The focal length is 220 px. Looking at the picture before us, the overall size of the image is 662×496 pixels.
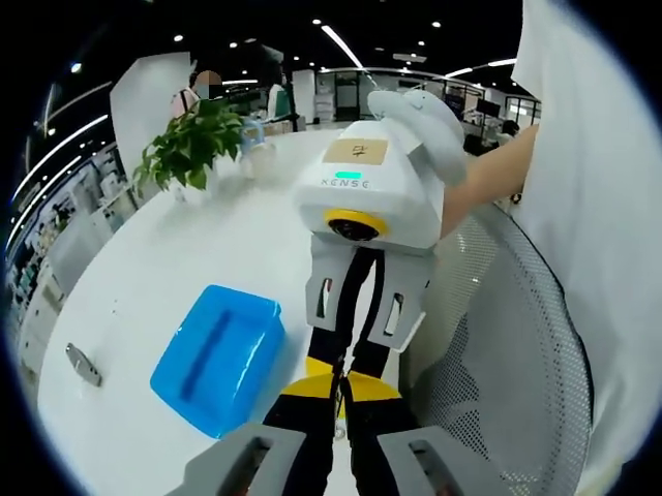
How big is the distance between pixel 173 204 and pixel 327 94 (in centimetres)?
563.2

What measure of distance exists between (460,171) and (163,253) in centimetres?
59.7

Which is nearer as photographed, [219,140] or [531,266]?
[531,266]

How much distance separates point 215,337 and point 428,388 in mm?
288

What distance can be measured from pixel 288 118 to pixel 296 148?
2.699ft

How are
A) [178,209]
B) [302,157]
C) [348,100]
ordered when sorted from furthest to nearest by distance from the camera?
[348,100]
[302,157]
[178,209]

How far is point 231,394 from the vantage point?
8.00 inches

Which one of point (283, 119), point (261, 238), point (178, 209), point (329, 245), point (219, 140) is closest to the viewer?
point (329, 245)

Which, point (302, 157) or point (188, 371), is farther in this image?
point (302, 157)

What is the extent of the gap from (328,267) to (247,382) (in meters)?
0.150

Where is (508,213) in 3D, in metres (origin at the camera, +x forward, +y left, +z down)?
(0.183, -0.180, -0.060)

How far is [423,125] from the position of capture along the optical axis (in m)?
0.066

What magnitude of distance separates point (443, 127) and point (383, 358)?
0.128 m

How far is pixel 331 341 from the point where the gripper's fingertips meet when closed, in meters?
0.026

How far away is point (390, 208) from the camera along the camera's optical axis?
0.246 ft

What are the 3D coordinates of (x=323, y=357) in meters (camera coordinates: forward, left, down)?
(0.136, 0.013, 0.059)

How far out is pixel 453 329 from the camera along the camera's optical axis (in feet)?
0.803

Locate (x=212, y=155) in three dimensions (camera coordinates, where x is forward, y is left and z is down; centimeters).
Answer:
(48.1, 37.5, -32.5)

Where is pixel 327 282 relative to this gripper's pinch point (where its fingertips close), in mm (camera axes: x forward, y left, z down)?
(29, 14, -49)

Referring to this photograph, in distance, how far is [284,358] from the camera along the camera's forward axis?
0.243 metres

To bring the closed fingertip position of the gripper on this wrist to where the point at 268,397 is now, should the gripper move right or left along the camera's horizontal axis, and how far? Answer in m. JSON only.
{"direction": "left", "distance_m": 0.089}

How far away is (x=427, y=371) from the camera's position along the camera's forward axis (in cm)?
24.0

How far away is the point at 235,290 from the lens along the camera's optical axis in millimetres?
254

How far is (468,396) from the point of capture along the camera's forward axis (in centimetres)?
18.7

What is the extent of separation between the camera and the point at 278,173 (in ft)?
2.276

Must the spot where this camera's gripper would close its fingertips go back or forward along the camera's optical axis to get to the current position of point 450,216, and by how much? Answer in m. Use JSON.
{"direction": "forward", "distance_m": 0.050}

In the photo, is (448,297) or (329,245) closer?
(329,245)
